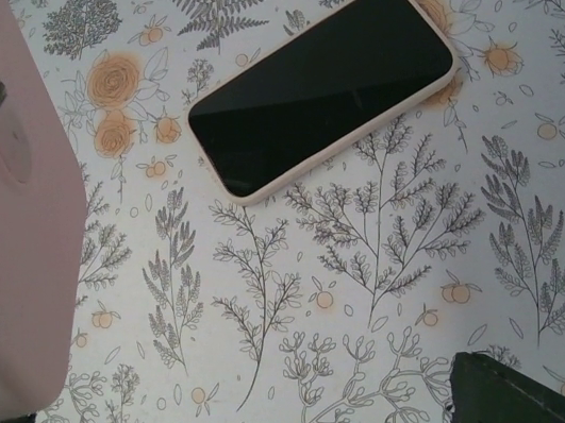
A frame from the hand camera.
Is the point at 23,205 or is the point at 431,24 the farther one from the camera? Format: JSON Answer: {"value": "point at 431,24"}
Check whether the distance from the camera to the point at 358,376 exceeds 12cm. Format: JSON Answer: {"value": true}
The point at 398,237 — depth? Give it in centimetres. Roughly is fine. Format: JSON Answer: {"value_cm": 26}
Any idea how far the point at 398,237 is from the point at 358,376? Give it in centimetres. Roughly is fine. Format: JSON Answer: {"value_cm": 8}
